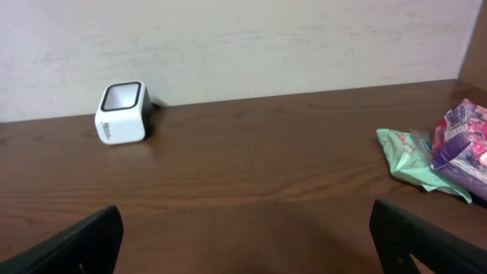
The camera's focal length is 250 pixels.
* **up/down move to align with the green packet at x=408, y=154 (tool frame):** Down by 8.8 cm
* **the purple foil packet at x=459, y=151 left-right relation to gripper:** Right
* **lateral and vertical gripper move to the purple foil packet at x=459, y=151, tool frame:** Right by 24.3 cm; down by 5.8 cm
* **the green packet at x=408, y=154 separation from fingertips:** 32.4 cm
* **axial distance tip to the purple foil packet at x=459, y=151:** 17.3 cm
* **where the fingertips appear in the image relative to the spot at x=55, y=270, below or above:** Above
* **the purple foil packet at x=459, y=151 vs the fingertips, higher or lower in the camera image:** Higher
